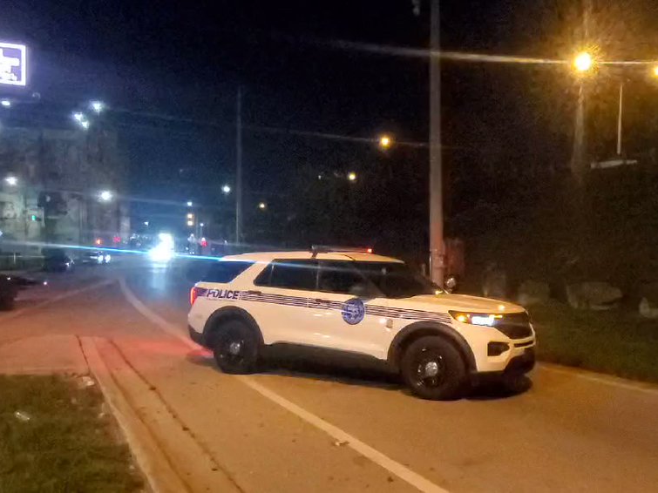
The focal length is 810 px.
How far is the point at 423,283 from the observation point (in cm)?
1075

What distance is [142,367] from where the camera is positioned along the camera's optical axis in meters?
11.9

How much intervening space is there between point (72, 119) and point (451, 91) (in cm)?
6269

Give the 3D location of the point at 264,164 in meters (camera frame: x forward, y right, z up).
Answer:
(48.83, -3.81, 4.91)

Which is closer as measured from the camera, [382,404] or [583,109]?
[382,404]

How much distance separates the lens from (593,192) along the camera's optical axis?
71.3 ft

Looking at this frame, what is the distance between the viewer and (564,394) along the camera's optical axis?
9.66 m

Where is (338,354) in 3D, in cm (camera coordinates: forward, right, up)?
(1013, 12, -134)

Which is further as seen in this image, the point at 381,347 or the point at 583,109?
the point at 583,109

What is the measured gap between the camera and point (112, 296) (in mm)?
26873

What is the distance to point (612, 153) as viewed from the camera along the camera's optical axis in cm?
2599

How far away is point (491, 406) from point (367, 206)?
2359 cm

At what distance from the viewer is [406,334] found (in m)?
9.57

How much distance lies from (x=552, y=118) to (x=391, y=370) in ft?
57.8

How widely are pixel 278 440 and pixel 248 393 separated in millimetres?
2329

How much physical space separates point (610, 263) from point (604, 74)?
24.3ft

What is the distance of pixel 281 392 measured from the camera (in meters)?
9.98

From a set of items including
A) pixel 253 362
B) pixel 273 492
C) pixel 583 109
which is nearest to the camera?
pixel 273 492

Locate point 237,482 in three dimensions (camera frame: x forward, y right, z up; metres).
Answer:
(6.42, -0.71, -1.84)

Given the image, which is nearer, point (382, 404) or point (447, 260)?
point (382, 404)

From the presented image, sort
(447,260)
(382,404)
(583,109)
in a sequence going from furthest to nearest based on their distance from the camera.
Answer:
(583,109)
(447,260)
(382,404)

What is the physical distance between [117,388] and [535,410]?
16.3 feet

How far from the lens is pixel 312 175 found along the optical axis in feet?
117
